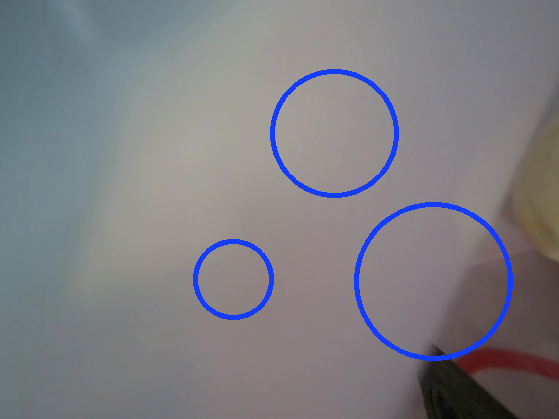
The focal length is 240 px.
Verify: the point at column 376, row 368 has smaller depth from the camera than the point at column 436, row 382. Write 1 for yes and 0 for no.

0

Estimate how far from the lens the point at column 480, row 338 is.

88 millimeters

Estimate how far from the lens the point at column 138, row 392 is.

179 millimeters

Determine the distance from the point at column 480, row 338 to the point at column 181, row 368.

117 millimeters

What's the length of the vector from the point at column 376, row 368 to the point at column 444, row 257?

60 millimeters

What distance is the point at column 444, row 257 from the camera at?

103 millimeters

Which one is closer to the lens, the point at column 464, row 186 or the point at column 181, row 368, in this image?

the point at column 181, row 368

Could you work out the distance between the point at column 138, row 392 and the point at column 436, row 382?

201 millimeters

